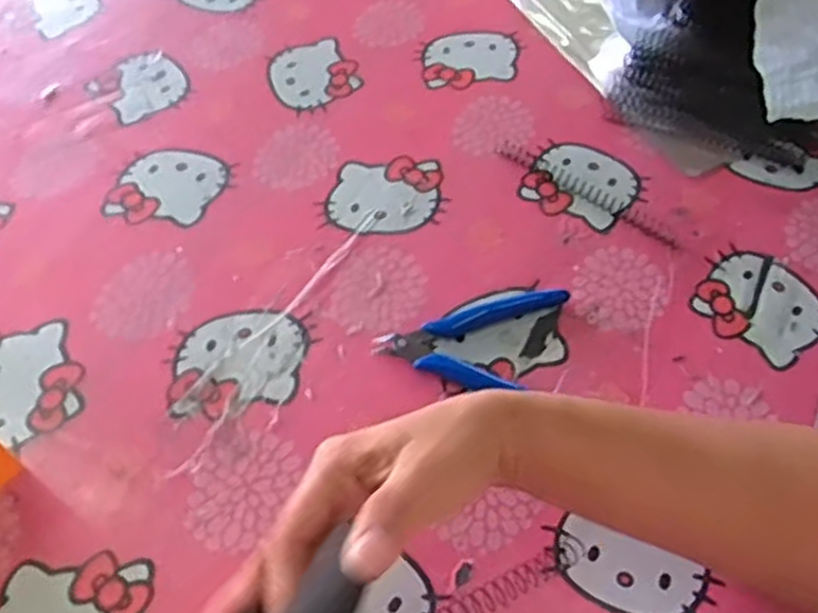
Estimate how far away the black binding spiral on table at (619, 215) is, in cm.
58.8
